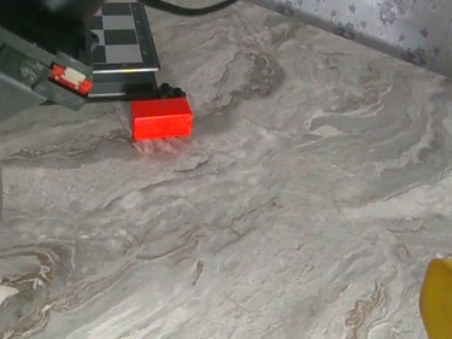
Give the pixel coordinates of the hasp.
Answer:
No hasp in view.
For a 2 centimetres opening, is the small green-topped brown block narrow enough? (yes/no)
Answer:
Small green-topped brown block not visible.
